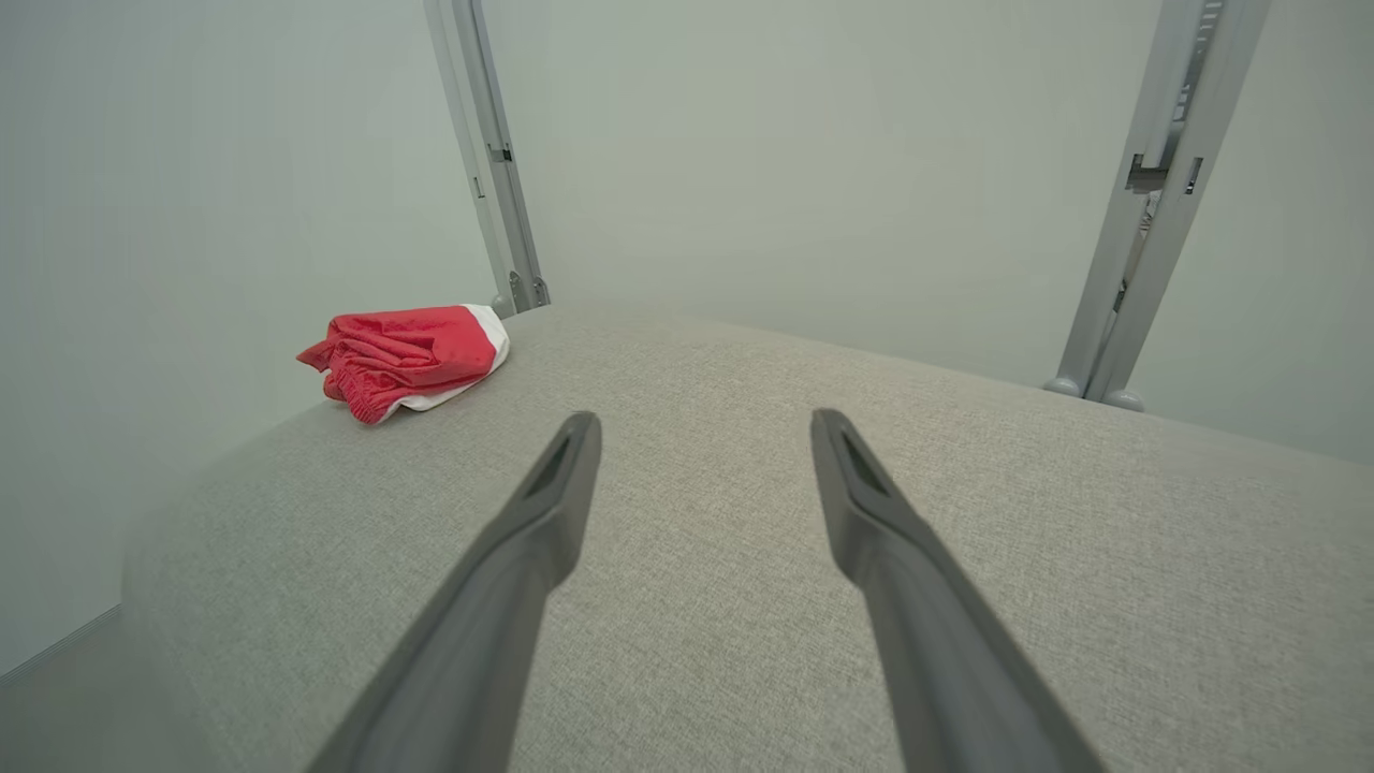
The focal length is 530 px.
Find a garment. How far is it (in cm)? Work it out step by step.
Position in the image: (403, 358)
Endpoints: (322, 372), (504, 357)
Apparent size = √((504 − 322)² + (372 − 357)²) = 183 px
Actual size ≈ 15.6 cm
Distance = focal length × actual size ÷ apparent size = 530 × 15.6 ÷ 183 = 45.2 cm
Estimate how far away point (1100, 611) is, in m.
0.23
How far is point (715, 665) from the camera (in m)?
0.23
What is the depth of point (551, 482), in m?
0.09
